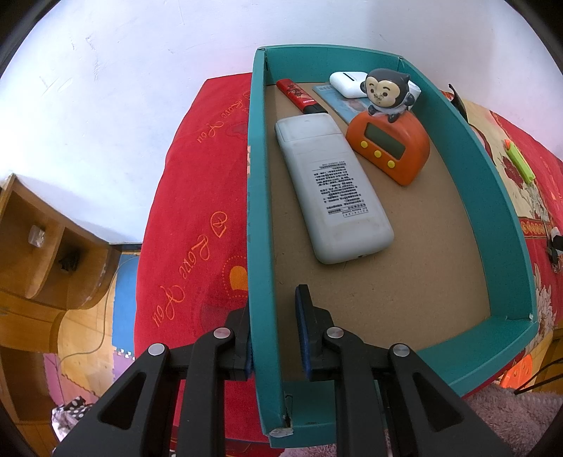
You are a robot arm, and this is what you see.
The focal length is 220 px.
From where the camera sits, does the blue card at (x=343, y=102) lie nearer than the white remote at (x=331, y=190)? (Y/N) N
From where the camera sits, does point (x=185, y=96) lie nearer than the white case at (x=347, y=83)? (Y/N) N
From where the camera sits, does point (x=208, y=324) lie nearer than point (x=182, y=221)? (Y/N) Y
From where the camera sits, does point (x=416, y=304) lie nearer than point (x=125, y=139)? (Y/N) Y
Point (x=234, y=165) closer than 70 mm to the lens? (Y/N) N
